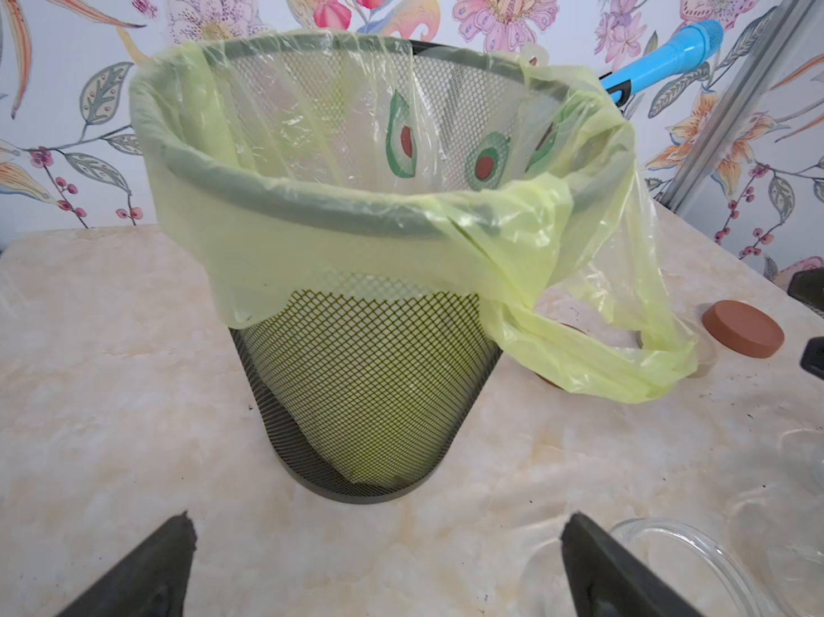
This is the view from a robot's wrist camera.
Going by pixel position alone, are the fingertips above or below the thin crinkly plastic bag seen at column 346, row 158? below
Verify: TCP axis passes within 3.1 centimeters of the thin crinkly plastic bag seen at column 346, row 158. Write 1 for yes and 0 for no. 0
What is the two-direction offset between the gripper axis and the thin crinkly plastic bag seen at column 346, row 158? 2.6 centimeters left / 6.5 centimeters up
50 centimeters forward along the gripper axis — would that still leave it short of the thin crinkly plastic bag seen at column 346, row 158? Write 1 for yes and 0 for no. 0
